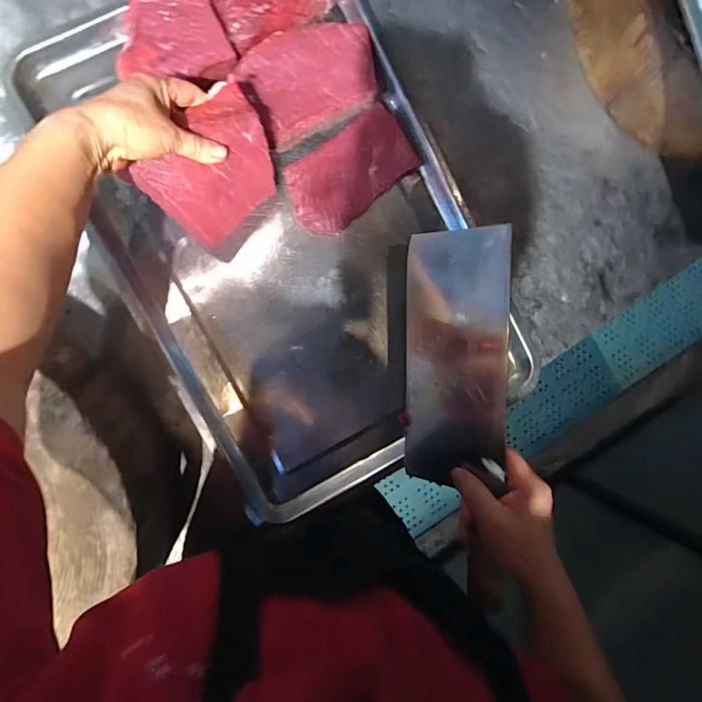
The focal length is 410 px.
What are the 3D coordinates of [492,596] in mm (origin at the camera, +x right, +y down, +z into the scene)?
(125, 218, 364)

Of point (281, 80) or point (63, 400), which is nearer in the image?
point (63, 400)

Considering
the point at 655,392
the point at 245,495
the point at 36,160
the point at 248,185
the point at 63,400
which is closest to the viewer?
the point at 36,160

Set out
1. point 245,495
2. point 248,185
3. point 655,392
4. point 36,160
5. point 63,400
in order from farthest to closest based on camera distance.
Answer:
1. point 655,392
2. point 245,495
3. point 248,185
4. point 63,400
5. point 36,160

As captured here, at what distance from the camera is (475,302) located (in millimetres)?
363

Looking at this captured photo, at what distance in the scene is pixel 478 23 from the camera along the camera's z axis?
498mm

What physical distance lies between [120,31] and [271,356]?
0.400 m

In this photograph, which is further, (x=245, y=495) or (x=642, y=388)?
(x=642, y=388)

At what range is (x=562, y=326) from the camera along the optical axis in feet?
1.722

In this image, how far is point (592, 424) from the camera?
1359mm

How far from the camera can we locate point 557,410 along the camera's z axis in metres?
1.359

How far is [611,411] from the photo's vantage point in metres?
1.360

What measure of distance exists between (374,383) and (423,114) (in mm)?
334

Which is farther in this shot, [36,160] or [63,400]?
[63,400]

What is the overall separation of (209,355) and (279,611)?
1.002 feet

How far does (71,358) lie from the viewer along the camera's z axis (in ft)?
1.398

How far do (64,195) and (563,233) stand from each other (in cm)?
52.6

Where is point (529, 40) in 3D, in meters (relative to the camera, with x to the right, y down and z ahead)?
(0.221, -0.384, 0.508)

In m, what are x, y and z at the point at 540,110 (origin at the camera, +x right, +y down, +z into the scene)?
(0.235, -0.299, 0.510)

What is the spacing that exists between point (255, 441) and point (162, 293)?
0.656ft

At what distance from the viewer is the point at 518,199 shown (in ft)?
1.697

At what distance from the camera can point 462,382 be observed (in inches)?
14.94

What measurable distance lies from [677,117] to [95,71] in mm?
663
